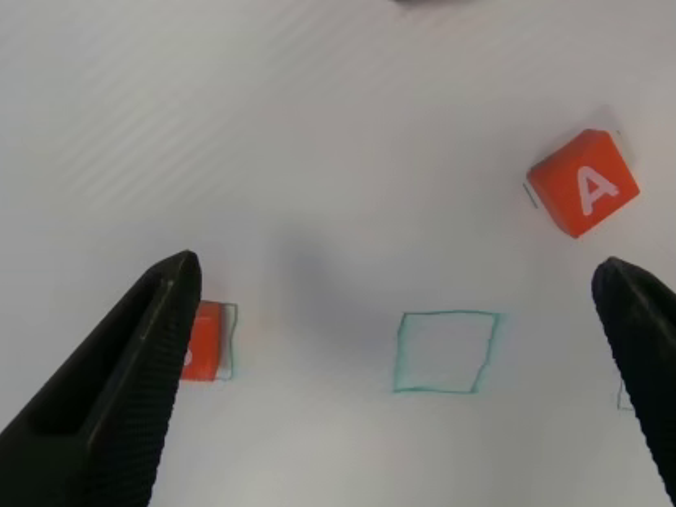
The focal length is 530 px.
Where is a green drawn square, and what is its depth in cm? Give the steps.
Position in the image: (486, 320)
Edges: (398, 350), (491, 352)
Apparent size = √((491 - 398)² + (352 - 350)²) = 93 px
Physical size ≈ 4.2 cm
Distance = focal length · physical size / apparent size = 530 · 4.2 / 93 = 23.9 cm
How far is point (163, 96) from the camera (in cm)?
18.7
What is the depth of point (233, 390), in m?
0.232
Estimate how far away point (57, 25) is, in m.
0.176
